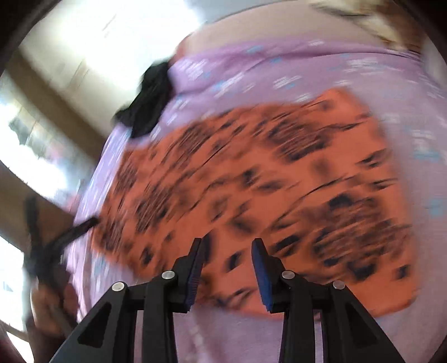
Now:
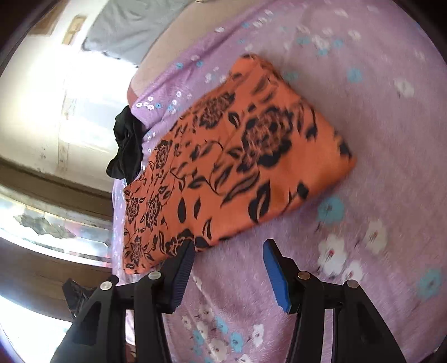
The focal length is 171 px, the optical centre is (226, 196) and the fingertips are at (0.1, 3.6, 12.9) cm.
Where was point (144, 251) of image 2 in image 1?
[124, 247]
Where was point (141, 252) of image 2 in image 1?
[119, 242]
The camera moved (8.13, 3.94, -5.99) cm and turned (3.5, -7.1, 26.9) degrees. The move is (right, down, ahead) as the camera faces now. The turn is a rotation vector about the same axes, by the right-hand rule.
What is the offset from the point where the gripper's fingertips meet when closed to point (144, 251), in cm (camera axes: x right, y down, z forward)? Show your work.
Same point in image 1: (124, 247)
Lens distortion: too large to triangulate
Estimated depth ≈ 28.9 cm
Right of the camera ≈ -15.7 cm
Down from the camera ≈ 10.6 cm
Offset = (right, down, depth) − fingertips = (-15.7, 10.6, 28.9) − (0.1, 3.6, 12.9) = (-15.8, 7.0, 16.0) cm
Between the fingers? no
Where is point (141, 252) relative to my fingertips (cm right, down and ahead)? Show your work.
Same point in image 1: (119, 242)
Lens distortion: too large to triangulate
Estimated depth ≈ 29.9 cm
Right of the camera ≈ -17.0 cm
Down from the camera ≈ 11.3 cm
Offset = (right, down, depth) − fingertips = (-17.0, 11.3, 29.9) − (0.1, 3.6, 12.9) = (-17.1, 7.7, 17.0) cm
Between the fingers? no
